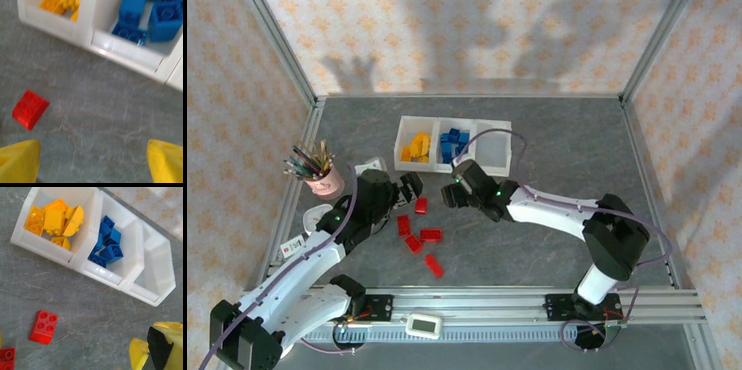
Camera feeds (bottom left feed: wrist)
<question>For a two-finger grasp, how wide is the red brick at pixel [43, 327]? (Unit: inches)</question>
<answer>1.4</answer>
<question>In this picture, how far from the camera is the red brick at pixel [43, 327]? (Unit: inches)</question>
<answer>9.0</answer>
